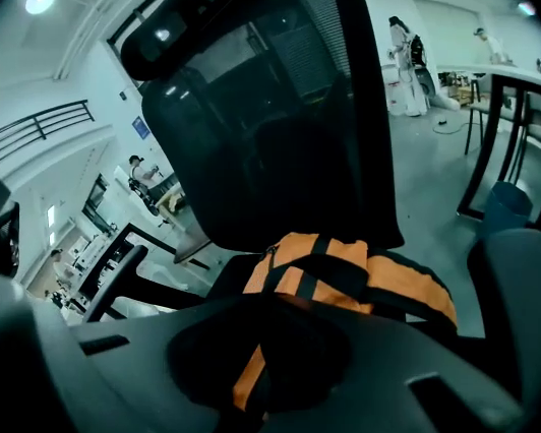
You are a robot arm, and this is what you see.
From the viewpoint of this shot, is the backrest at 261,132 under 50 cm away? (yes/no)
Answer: Yes
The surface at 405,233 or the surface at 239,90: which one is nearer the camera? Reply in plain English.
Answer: The surface at 239,90 is nearer the lens.
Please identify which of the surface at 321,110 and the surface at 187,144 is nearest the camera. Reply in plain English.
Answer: The surface at 321,110, it seems.
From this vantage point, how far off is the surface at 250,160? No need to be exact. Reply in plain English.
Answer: Close to 26 cm.
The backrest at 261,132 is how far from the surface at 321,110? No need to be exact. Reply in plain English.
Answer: 10 cm
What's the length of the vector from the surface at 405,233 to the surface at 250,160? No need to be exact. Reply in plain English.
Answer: approx 90 cm
